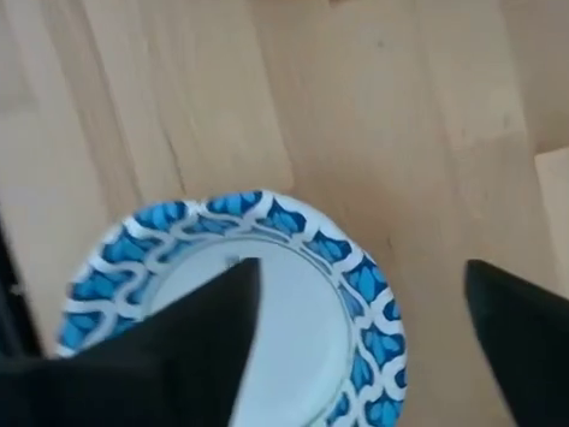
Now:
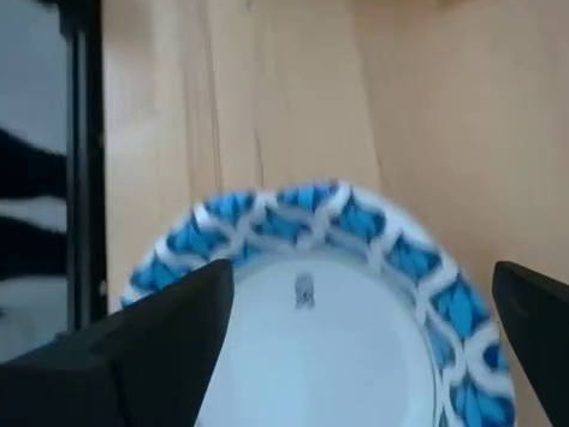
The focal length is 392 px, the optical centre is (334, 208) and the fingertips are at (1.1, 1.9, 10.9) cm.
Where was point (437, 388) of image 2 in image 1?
[351, 328]
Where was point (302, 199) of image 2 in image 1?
[231, 207]
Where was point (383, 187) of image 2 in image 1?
[294, 176]
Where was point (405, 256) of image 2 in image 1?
[322, 246]
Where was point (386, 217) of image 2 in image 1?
[306, 219]
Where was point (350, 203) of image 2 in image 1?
[274, 208]
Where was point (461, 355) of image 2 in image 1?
[368, 311]
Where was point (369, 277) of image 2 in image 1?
[290, 249]
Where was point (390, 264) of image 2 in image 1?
[308, 248]
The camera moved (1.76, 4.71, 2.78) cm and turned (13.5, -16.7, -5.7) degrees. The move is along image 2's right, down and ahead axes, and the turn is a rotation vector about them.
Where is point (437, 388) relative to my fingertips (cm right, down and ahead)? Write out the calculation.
In image 1: (351, 328)
Lens distortion: small
Corrected for the turn = (351, 328) rotated by (-13.5, 16.7, 5.7) degrees = (460, 458)
Shift in y = 458 - 388 = 70 px
Pixels from centre = 458 - 208 = 250 px
Depth = (focal length * move down - pixels from centre * move ahead) / shift = (392 * 4.71 - 250 * 2.78) / 70 = (1846.32 - 695) / 70 = 1151.32 / 70 = 16.4 cm
Right of the camera = (x - centre x) * depth / focal length = (437 - 334) * 16.4 / 392 = 4.3 cm
Down from the camera = (y - centre y) * depth / focal length = (388 - 208) * 16.4 / 392 = 7.5 cm
From the fingertips = (right, down, depth) - fingertips = (4.3, 7.5, 16.4) - (1.1, 1.9, 10.9) = (3.2, 5.6, 5.5) cm
Would closing now pinch that exact spot? no
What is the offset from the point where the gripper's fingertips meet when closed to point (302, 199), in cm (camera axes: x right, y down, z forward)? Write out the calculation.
In image 1: (231, 207)
Lens distortion: small
Corrected for the turn = (231, 207) rotated by (-13.5, 16.7, 5.7) degrees = (343, 295)
Shift in y = 295 - 199 = 96 px
Pixels from centre = 295 - 208 = 87 px
Depth = (focal length * move down - pixels from centre * move ahead) / shift = (392 * 4.71 - 87 * 2.78) / 96 = (1846.32 - 241.86) / 96 = 1604.46 / 96 = 16.7 cm
Right of the camera = (x - centre x) * depth / focal length = (302 - 334) * 16.7 / 392 = -1.4 cm
Down from the camera = (y - centre y) * depth / focal length = (199 - 208) * 16.7 / 392 = -0.4 cm
From the fingertips = (right, down, depth) - fingertips = (-1.4, -0.4, 16.7) - (1.1, 1.9, 10.9) = (-2.5, -2.3, 5.8) cm
Would closing now pinch that exact spot? no
